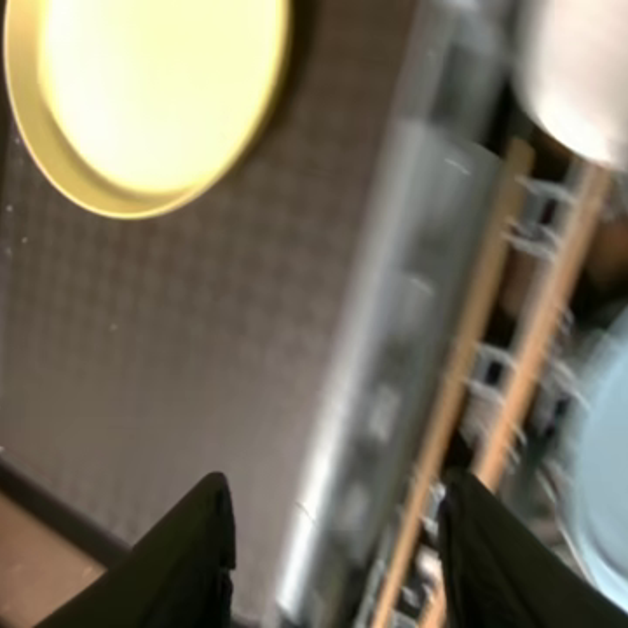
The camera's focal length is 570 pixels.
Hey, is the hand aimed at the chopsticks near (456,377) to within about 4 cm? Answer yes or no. No
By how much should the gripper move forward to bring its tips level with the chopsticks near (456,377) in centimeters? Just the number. 12.8
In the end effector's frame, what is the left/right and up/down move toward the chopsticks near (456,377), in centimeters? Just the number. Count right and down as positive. [5.2, 5.0]
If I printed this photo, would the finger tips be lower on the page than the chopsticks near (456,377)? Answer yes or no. Yes
